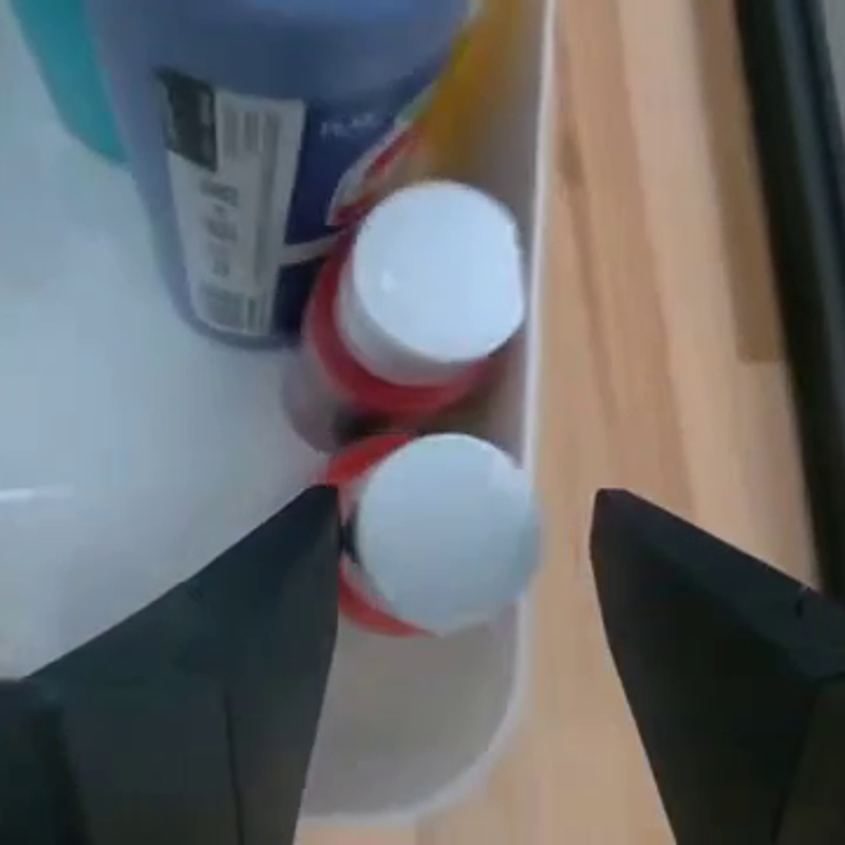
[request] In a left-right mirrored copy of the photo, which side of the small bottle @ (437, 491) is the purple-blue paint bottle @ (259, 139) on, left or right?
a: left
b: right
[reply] b
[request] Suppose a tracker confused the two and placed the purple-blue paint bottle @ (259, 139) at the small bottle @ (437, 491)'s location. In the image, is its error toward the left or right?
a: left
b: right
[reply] b
